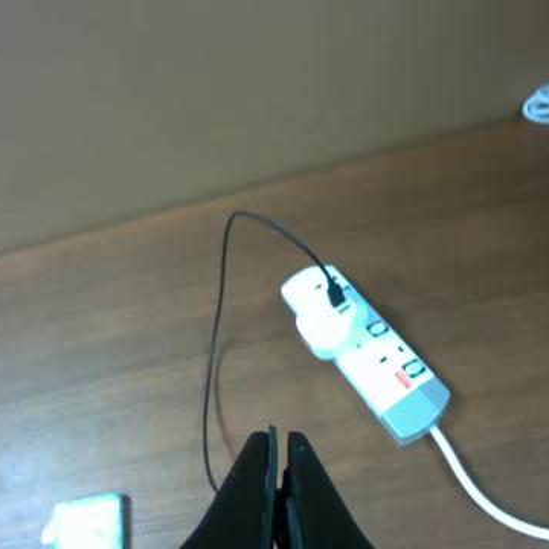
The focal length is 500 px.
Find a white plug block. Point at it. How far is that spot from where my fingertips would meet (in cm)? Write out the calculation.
Where the fingertips would meet: at (277, 455), depth: about 9.5 cm
White plug block: at (349, 336), depth: about 47.5 cm
Ahead = object depth - fingertip depth = 47.5 - 9.5 = 38.0 cm
Right of the fingertips: about 6.9 cm
Down from the fingertips: about 2.5 cm
Straight-line distance = sqrt(ahead^2 + right^2 + down^2) = sqrt(38.0^2 + 6.9^2 + 2.5^2) = 38.7 cm
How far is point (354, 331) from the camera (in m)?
0.48
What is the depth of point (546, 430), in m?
0.43
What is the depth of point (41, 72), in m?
0.50
